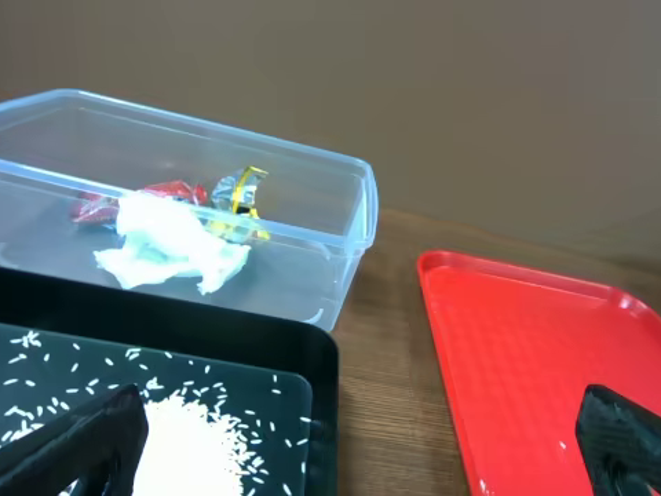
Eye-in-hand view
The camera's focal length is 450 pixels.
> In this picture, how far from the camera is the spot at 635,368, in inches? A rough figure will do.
17 in
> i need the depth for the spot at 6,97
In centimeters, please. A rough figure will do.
60 cm
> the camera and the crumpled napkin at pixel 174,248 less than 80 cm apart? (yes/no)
yes
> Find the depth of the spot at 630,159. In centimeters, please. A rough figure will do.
57 cm
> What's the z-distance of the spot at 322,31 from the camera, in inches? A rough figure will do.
21 in
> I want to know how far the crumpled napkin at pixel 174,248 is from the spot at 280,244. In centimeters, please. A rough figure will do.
8 cm
